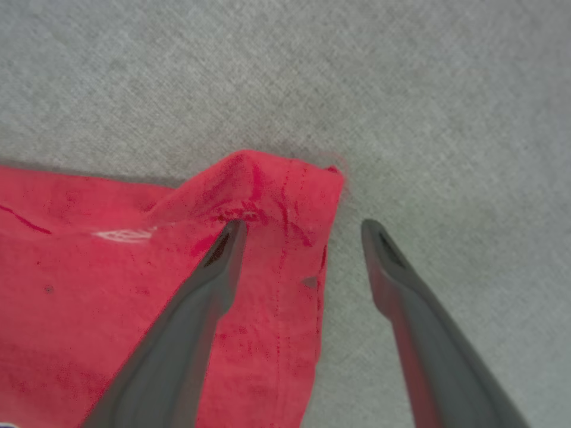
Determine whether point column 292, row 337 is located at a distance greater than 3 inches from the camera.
Yes
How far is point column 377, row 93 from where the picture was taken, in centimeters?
10.6 centimeters
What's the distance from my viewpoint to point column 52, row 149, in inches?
4.1 inches
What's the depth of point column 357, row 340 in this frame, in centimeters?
14.5 centimeters
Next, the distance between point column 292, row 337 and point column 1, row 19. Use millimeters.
162 millimeters
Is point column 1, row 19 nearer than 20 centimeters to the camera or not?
Yes
